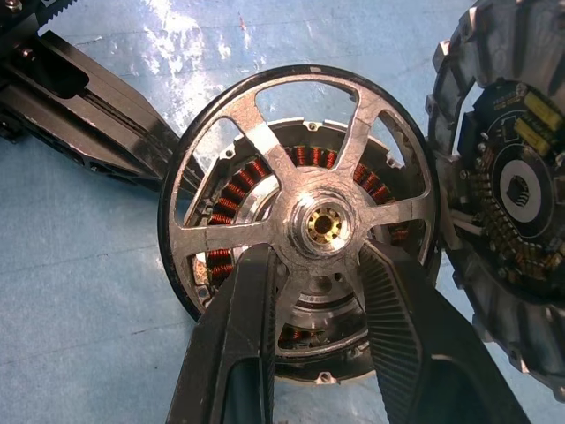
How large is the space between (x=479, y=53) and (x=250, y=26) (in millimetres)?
130

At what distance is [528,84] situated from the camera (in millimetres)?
72

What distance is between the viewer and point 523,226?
86 millimetres

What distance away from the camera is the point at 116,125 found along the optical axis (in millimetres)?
124

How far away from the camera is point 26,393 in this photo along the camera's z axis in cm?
12.6

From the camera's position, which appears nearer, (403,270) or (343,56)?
(403,270)

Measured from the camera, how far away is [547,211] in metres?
0.077

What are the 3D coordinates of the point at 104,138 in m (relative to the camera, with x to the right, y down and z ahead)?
(-0.062, -0.026, 0.123)

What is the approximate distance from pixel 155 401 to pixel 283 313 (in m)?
0.074

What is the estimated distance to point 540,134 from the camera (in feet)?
0.241

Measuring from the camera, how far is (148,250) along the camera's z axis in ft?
0.471

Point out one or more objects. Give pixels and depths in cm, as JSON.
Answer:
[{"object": "spoked rotor", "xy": [322, 226], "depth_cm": 9.4}, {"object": "lid", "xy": [513, 190], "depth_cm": 8.7}]

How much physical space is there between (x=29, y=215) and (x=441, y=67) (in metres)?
0.156

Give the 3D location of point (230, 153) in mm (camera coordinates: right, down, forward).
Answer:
(-16, -20, 116)

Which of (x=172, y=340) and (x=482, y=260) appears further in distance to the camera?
(x=172, y=340)

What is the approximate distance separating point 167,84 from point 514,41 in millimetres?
140

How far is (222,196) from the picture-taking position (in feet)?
0.378

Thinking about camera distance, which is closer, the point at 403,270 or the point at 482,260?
the point at 403,270
